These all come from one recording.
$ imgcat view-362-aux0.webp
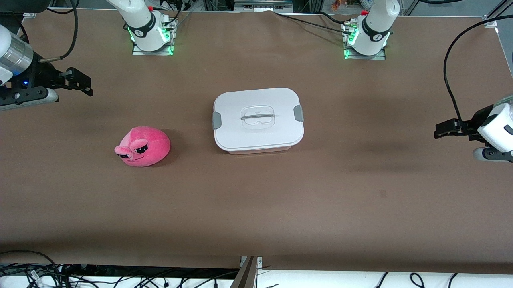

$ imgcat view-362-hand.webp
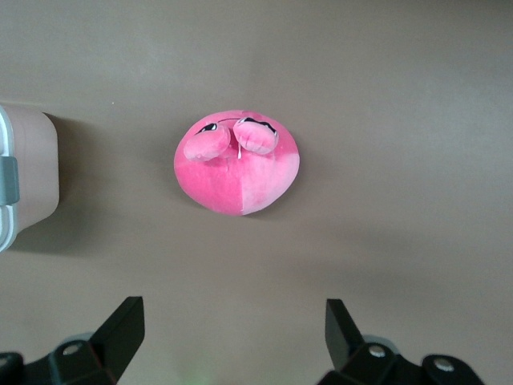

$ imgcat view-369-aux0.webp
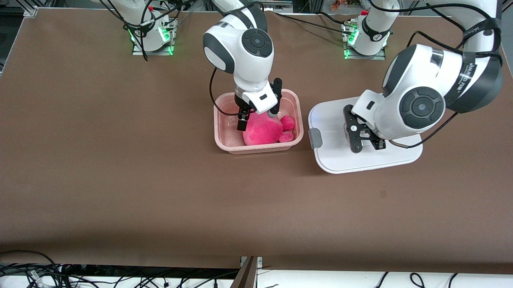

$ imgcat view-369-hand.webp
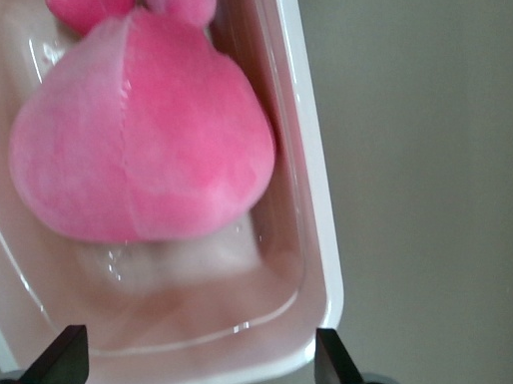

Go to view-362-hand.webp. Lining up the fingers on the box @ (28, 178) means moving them 32.6 cm to the left and 4.8 cm up.
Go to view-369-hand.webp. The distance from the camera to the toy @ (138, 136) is 22.2 cm.
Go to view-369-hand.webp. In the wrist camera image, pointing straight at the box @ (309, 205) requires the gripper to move up.
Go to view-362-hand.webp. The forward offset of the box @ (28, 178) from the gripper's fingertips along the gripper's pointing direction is 30.0 cm.
